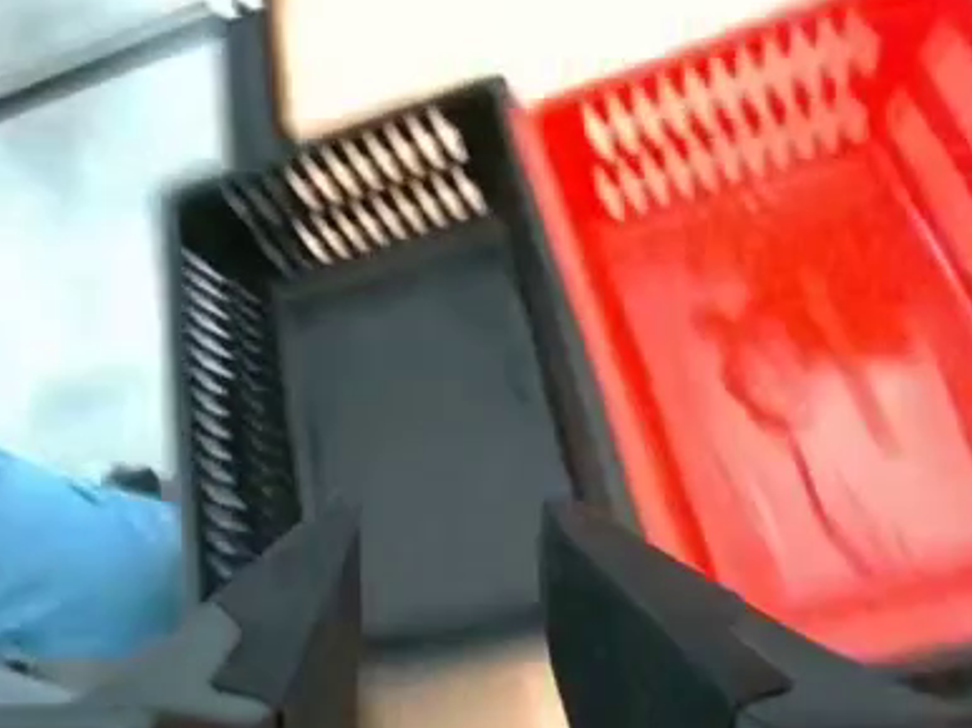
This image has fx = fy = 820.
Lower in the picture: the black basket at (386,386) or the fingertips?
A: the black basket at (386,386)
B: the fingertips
B
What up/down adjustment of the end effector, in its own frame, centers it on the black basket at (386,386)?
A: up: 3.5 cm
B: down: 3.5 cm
B
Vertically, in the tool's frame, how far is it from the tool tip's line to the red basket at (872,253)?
Up: 1.1 cm.
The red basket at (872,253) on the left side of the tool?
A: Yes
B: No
B
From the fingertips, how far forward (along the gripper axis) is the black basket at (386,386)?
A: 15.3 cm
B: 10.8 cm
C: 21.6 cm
A
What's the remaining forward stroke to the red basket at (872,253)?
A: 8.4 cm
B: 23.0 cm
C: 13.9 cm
C
